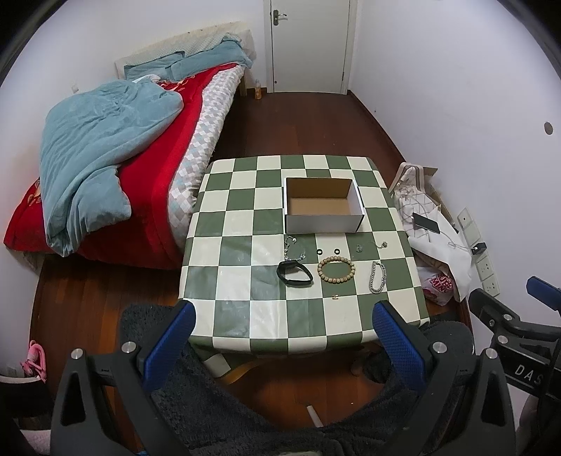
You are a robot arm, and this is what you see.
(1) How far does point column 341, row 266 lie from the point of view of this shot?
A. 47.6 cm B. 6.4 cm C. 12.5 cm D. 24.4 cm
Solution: A.
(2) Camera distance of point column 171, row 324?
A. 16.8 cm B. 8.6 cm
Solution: B.
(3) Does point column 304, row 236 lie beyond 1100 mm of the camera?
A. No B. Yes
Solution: A.
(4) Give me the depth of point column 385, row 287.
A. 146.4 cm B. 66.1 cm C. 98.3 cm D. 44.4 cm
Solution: D.
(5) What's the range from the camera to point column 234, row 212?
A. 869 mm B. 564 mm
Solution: B.
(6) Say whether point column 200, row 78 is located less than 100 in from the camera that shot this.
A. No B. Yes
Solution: B.
